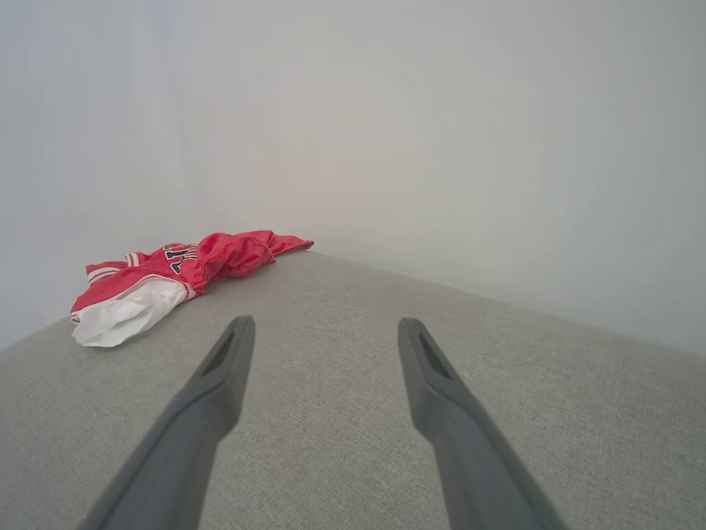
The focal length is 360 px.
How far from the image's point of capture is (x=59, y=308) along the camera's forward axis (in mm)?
780

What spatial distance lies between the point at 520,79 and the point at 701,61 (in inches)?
6.55

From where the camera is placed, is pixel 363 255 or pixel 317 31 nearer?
pixel 317 31

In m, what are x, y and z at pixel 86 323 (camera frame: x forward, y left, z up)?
(0.390, 0.305, -0.068)

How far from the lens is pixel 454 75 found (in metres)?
0.488

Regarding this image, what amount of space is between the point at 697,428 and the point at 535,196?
31.0 cm

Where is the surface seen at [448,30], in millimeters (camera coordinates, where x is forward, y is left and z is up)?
(470, -122, 298)

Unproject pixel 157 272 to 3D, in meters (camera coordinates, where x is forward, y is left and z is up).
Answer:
(0.483, 0.270, -0.011)

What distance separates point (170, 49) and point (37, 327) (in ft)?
2.267

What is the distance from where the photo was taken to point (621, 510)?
0.699ft

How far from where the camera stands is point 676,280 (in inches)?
17.71

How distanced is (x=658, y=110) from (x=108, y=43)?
964mm

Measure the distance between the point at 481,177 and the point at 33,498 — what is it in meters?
0.584

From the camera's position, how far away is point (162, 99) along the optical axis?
0.850m

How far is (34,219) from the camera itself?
0.702 meters

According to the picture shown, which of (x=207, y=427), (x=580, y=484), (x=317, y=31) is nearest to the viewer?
(x=207, y=427)

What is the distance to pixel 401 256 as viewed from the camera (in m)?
0.652

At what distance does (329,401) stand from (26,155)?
0.810 metres

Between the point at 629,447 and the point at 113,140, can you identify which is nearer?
the point at 629,447

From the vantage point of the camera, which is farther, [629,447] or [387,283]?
[387,283]

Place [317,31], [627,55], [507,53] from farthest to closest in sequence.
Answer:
[317,31] > [507,53] > [627,55]

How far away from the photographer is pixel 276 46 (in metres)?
0.612

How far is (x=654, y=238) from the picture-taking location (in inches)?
17.60
